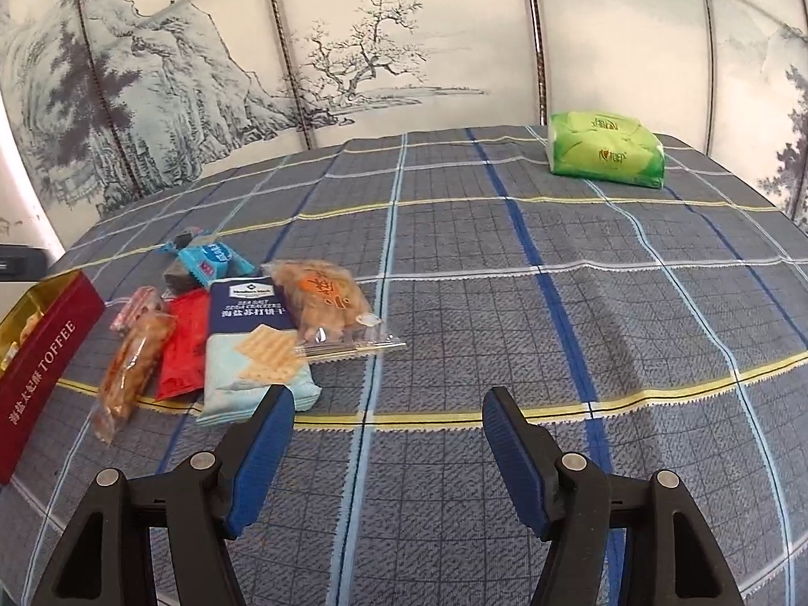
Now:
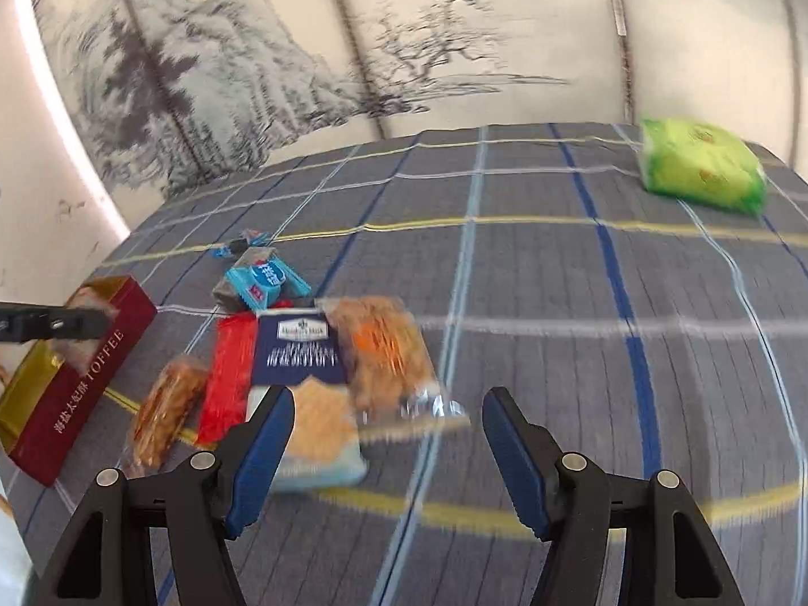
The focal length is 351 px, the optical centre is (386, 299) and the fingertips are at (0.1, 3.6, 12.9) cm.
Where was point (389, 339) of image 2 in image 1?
[330, 284]
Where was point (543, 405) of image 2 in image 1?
[469, 328]
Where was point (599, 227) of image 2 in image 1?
[508, 201]
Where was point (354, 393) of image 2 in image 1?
[302, 329]
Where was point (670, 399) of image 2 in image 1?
[584, 318]
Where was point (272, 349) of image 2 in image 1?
[225, 306]
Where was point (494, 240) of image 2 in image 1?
[415, 218]
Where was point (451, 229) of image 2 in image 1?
[376, 212]
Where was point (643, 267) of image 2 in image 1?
[549, 228]
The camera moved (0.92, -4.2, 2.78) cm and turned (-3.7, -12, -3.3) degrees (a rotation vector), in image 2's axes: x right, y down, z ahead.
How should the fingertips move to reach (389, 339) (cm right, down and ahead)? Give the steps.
Same point in image 1: (330, 284)
Lens distortion: small
Without the rotation = (330, 284) rotated by (3.7, 12, 3.3) degrees = (405, 260)
Shift in y = 260 - 339 = -79 px
Pixels from centre = 260 - 299 = -39 px
Depth = (focal length * move down - pixels from centre * move ahead) / shift = (351 * (-4.2) - (-39) * 2.78) / (-79) = (-1474.2 - (-108.42)) / (-79) = -1365.78 / (-79) = 17.3 cm
Right of the camera = (x - centre x) * depth / focal length = (389 - 386) * 17.3 / 351 = 0.1 cm
Down from the camera = (y - centre y) * depth / focal length = (339 - 299) * 17.3 / 351 = 2.0 cm
From the fingertips = (right, down, depth) - fingertips = (0.1, 2.0, 17.3) - (0.1, 3.6, 12.9) = (0.0, -1.6, 4.4) cm
If I closed now, would that point be between the fingertips? no
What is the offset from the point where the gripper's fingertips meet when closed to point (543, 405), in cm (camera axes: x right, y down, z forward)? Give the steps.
Same point in image 1: (469, 328)
Lens distortion: too large to triangulate
Depth by eye ~ 14.8 cm
Right of the camera ~ 7.4 cm
Down from the camera ~ 5.0 cm
From the fingertips = (right, down, depth) - fingertips = (7.4, 5.0, 14.8) - (0.1, 3.6, 12.9) = (7.3, 1.4, 1.9) cm
If I closed now, would that point be between the fingertips? no
